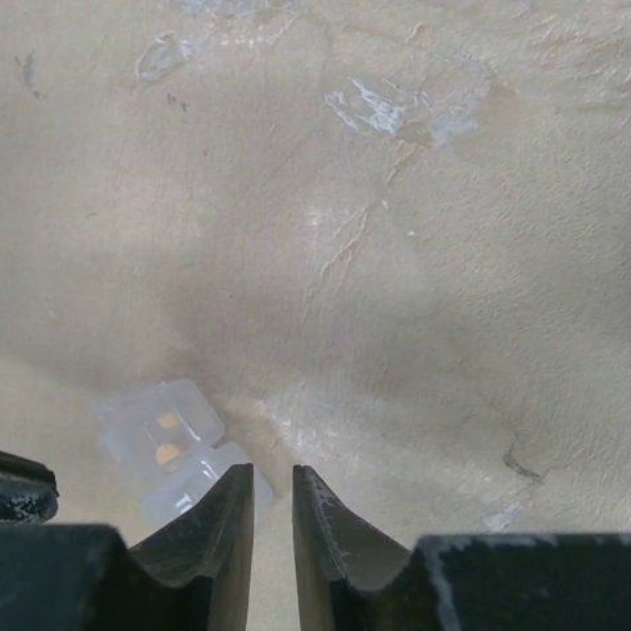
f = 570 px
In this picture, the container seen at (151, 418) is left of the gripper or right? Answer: Left
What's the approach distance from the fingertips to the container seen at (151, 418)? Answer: ~4.7 cm
